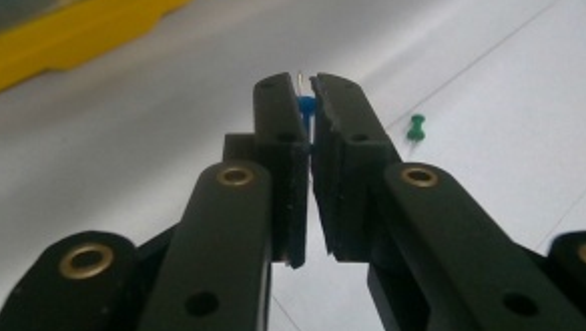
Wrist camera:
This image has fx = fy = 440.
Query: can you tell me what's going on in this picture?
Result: a black two-fingered gripper is pinching a small blue pin above a white surface, with a green push pin off to the right and something yellow in the top left corner.
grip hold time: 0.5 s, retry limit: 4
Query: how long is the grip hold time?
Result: the grip hold time is 0.5 s.
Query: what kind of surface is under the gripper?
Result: a plain white surface with thin lines
Query: Please tell me whether the point at (253, 269) or the green push pin located at (418, 127) is farther from the camera.
Result: That would be the green push pin located at (418, 127).
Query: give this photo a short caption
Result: black gripper holding a blue pin
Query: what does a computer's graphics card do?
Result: it renders the images and video that get shown on the screen.
Query: What's the range from the camera to the point at (294, 121)?
Result: Around 9.6 cm.
